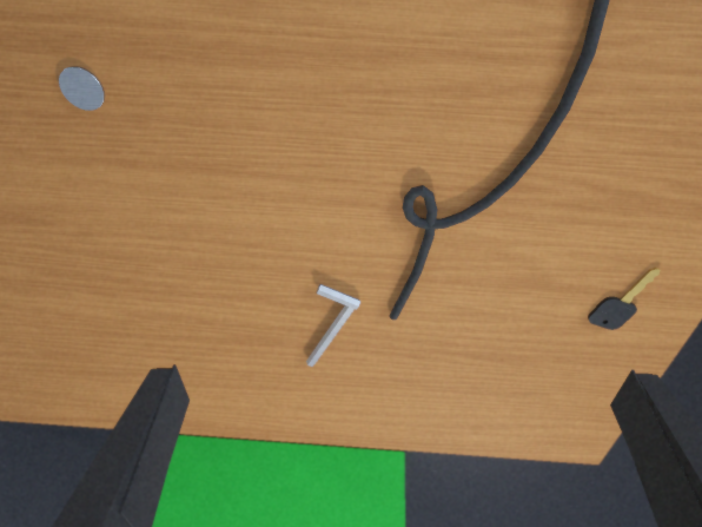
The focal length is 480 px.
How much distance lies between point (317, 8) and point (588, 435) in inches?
16.55

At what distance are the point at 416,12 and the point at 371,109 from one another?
51 mm

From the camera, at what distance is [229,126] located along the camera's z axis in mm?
274

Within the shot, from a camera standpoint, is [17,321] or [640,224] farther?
[17,321]

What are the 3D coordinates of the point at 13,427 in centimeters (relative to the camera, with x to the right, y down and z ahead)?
(-119.8, 58.2, 173.0)

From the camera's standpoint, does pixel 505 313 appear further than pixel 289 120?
Yes

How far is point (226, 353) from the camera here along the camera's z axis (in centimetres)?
40.0

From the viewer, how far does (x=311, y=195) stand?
0.977 feet

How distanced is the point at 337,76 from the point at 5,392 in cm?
43.8

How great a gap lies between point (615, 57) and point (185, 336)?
345 millimetres

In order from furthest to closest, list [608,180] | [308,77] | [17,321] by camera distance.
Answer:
[17,321] > [608,180] > [308,77]

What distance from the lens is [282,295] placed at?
35.4 cm

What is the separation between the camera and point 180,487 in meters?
1.54

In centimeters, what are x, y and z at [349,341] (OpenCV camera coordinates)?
(-0.1, 6.1, 38.0)

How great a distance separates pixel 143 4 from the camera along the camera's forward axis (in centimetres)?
23.7

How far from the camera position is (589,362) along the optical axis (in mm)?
376

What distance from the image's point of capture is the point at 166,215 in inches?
12.42
